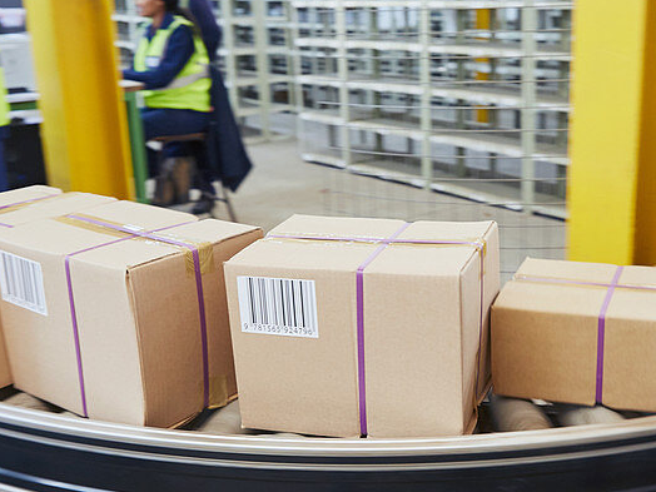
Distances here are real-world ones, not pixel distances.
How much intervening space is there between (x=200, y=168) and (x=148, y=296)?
484 cm

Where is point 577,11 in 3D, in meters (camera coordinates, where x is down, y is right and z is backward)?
(-0.54, 0.57, -1.96)

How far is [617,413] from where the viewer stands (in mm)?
1437

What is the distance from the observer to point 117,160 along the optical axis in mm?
3806

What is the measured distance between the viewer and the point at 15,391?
1722 mm

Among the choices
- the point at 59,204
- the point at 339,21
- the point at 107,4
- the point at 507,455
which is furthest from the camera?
the point at 339,21

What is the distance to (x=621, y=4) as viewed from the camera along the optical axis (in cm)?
186

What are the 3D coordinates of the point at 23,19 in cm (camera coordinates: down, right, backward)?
(-182, -242, -733)

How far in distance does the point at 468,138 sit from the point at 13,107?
3.56 m

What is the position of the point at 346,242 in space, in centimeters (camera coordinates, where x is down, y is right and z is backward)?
(-1, 3, -152)

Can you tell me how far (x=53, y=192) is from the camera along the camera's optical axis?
6.95ft

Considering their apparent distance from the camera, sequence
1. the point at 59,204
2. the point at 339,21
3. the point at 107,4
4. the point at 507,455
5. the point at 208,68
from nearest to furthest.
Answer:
the point at 507,455, the point at 59,204, the point at 107,4, the point at 208,68, the point at 339,21

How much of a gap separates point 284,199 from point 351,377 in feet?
21.0

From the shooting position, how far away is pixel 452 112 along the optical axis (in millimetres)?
7616

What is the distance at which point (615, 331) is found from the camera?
1399mm

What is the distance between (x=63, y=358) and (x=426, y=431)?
0.65 m

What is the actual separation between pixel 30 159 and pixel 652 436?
539cm

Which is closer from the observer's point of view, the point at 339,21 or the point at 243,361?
the point at 243,361

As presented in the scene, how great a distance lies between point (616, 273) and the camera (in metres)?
1.63

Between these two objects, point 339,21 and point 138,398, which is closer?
point 138,398

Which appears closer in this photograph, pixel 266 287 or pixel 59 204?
pixel 266 287

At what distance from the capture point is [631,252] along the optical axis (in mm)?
1980

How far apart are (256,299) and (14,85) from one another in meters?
5.32
